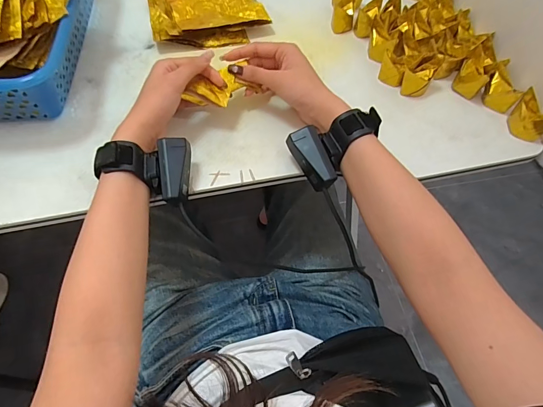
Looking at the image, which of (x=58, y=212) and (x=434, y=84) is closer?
(x=58, y=212)

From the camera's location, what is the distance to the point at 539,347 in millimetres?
244

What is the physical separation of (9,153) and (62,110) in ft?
0.259

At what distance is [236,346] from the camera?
39.3cm

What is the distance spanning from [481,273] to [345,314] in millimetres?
233

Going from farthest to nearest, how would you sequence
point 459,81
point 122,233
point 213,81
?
1. point 459,81
2. point 213,81
3. point 122,233

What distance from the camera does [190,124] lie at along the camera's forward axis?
17.62 inches

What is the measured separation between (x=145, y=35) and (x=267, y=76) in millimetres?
247

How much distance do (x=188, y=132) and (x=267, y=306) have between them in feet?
0.787

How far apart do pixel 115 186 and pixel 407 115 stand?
0.368 metres

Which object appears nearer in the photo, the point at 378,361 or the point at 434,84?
the point at 378,361

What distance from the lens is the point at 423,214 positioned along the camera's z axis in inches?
12.64

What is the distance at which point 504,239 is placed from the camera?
4.176 feet

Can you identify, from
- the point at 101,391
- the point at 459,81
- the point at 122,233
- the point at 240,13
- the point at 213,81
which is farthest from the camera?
the point at 240,13

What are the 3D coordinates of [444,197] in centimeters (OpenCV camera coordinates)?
(67.5, -2.3, 139.9)

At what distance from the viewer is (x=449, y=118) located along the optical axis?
0.475m

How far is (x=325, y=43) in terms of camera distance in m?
0.542

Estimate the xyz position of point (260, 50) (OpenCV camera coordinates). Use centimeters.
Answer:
(-1.3, -18.6, 43.2)

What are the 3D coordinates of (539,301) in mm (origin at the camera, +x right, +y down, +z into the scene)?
(890, 325, 1197)

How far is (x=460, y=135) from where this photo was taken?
462 mm

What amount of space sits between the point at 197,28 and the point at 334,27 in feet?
0.691

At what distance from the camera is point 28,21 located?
0.400 m
